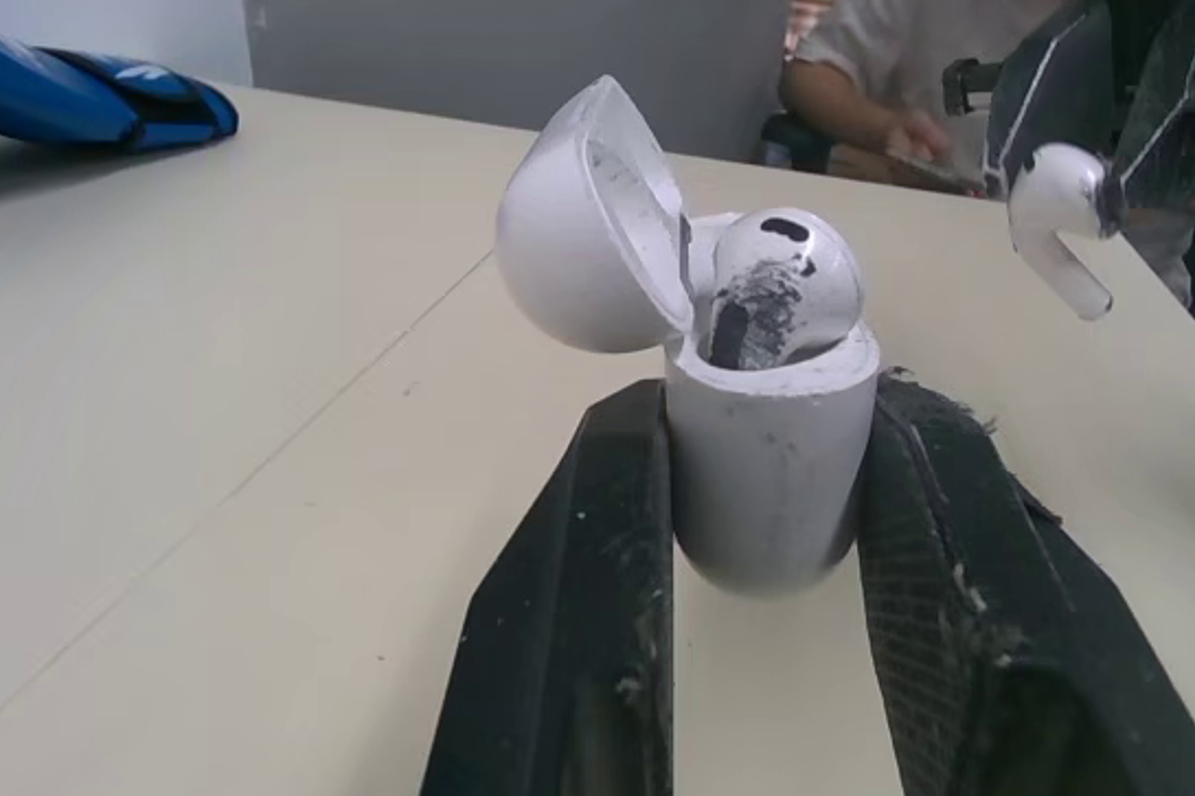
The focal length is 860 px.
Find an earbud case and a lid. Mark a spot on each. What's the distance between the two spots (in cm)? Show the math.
Earbud case: at (606, 264), depth: about 7.3 cm
Lid: at (590, 222), depth: about 7.2 cm
Offset in the image plane: about 0.4 cm
Depth offset = 7.3 - 7.2 = 0.1 cm
Straight-line distance = sqrt(offset in the image plane^2 + depth offset^2) = sqrt(0.4^2 + 0.1^2) = 0.4 cm
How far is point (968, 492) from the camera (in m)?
0.07
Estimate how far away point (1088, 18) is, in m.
0.17
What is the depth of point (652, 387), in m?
0.09
